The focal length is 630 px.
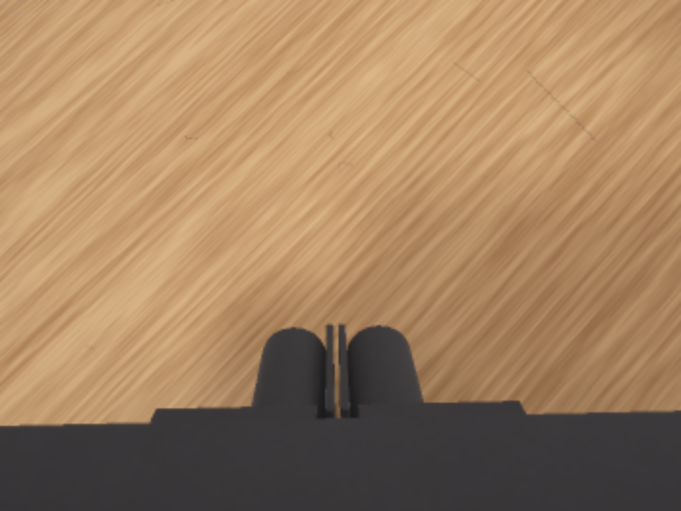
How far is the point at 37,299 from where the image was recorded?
0.16 metres

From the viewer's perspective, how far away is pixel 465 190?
0.484ft

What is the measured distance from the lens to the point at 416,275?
14.4cm

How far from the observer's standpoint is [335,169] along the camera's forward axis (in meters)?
0.15

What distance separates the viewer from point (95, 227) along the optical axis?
16.1cm

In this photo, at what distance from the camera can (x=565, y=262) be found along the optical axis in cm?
14.0

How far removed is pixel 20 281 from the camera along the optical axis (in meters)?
0.16

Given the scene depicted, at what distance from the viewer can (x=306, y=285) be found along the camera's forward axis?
0.486 ft

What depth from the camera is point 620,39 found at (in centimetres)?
15.1
